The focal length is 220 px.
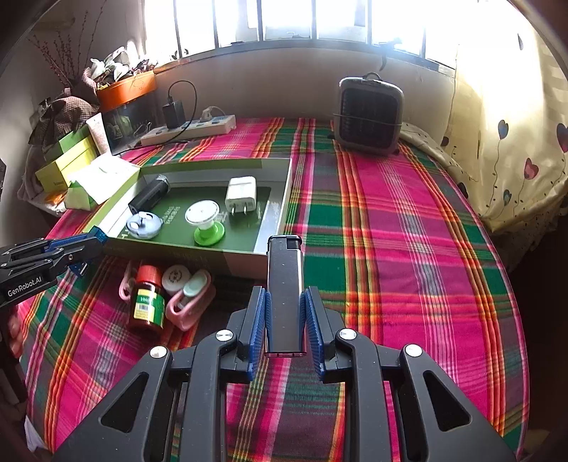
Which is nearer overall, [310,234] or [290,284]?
[290,284]

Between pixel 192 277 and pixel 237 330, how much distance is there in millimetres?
98

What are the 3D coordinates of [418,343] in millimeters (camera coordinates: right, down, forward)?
(107, 83, 133)

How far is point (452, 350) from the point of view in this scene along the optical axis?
0.122 metres

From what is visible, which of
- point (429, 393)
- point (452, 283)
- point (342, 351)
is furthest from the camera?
point (452, 283)

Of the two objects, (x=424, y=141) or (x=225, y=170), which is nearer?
(x=225, y=170)

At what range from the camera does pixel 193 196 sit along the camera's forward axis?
27.0 centimetres

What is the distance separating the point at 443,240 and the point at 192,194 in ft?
1.058

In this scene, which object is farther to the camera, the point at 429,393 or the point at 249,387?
the point at 249,387

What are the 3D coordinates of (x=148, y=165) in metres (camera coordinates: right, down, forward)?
(-0.275, -0.150, 0.366)

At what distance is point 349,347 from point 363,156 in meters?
0.348

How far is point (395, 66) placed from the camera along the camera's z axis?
35.6 cm

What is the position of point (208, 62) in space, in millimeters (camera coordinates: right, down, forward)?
(-219, -519, 458)

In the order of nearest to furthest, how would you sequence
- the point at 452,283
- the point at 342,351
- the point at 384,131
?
the point at 342,351
the point at 452,283
the point at 384,131

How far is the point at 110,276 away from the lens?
0.609ft

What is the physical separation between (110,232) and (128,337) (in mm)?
164

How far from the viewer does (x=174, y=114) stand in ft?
1.396

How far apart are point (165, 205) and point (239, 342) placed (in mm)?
249

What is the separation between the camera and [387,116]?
28.7 cm

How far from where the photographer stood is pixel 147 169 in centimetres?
28.3

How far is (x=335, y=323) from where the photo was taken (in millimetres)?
83

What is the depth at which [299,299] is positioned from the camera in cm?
11.7

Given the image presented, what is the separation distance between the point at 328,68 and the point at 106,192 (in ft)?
1.834
